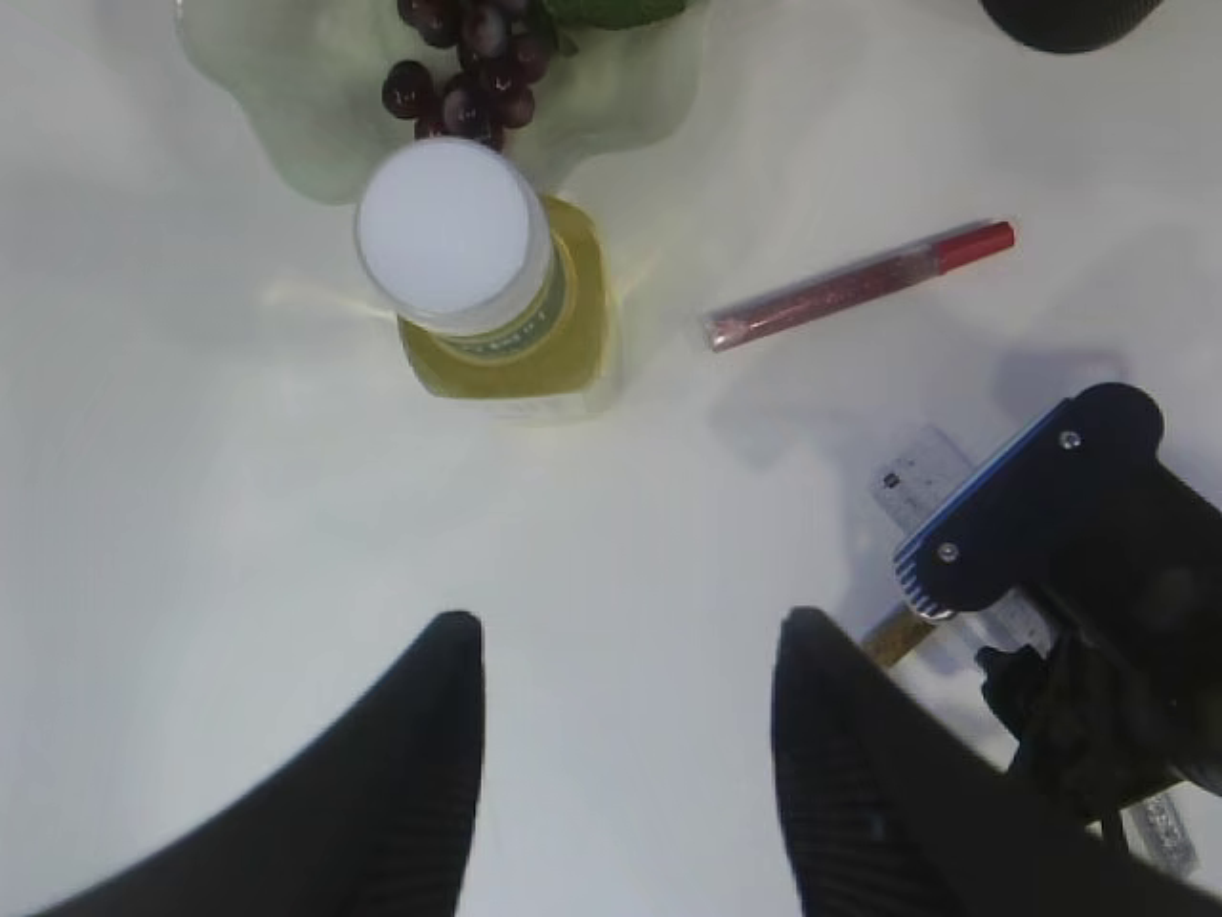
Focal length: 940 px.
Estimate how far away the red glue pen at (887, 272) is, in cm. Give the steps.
Real size ≈ 13.3 cm
Edge pixels: (705, 336), (1013, 228)
Size in the image = √((1013 − 705)² + (336 − 228)²) = 326 px
Distance from the camera = focal length × real size ÷ size in the image = 940 × 13.3 ÷ 326 = 38.3 cm
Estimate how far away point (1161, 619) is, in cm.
25.9
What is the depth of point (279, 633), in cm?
39.8
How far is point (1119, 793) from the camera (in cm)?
27.4
